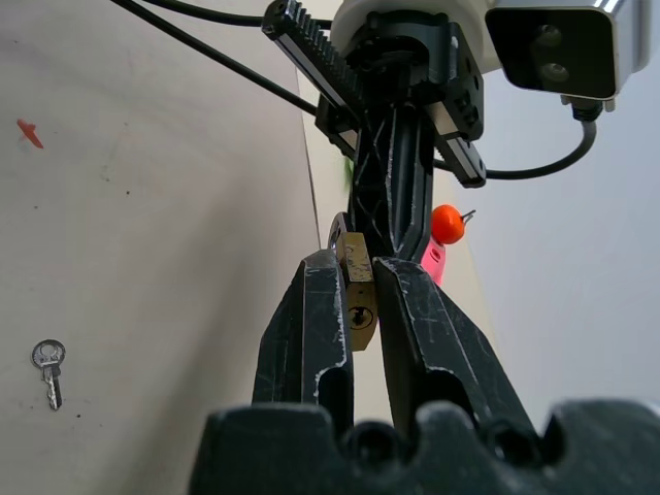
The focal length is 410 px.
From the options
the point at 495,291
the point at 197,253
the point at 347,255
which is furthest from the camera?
the point at 495,291

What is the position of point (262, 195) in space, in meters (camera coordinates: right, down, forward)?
(-0.048, -0.039, 0.314)

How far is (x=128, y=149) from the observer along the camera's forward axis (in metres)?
0.235

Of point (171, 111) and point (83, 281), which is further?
point (171, 111)

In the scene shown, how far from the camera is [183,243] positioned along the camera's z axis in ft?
0.796

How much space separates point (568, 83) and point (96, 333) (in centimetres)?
21.6

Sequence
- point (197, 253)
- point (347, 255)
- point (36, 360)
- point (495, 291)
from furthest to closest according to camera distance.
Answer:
point (495, 291)
point (197, 253)
point (36, 360)
point (347, 255)

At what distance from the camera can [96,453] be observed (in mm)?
169

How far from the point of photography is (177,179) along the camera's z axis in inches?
10.05

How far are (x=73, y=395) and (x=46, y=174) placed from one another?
0.104 meters

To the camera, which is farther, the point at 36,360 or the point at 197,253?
the point at 197,253

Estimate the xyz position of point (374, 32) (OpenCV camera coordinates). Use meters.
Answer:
(0.018, -0.076, 0.144)

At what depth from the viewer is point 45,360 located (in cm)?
16.7

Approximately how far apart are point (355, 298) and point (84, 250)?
0.159 metres

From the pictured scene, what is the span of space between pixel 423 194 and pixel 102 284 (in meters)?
0.157

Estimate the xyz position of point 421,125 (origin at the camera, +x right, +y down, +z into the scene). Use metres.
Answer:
(0.036, -0.045, 0.151)

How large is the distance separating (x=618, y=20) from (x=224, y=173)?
0.765 feet

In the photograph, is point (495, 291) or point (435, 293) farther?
point (495, 291)

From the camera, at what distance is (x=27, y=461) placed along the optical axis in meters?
0.152

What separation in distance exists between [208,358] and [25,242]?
105mm

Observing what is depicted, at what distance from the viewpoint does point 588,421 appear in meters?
0.052

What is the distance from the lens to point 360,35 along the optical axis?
0.148m

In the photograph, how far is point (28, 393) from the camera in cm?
15.9
